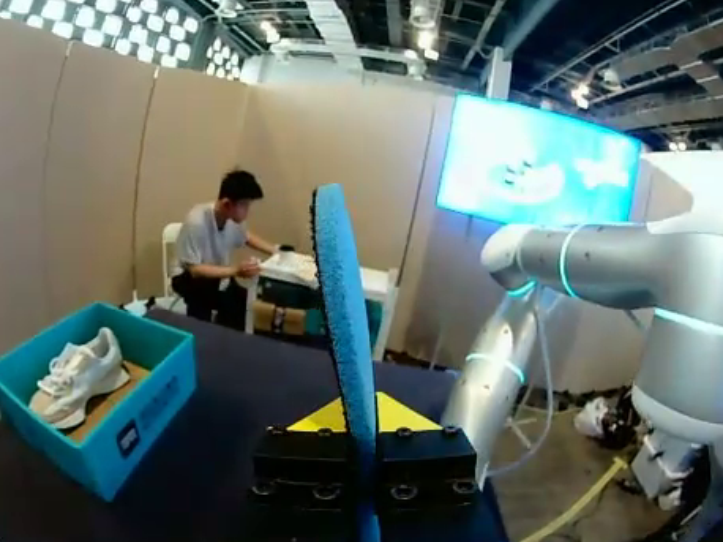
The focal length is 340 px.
does the camera sit more than 0.7 ft from the spot at column 606, row 299
Answer: yes
Say the depth of the spot at column 381, row 169. Answer in feet.
Answer: around 6.9 ft
Where along the depth axis is the spot at column 103, row 114, counting from the camera, in feet?
Answer: around 4.6 ft
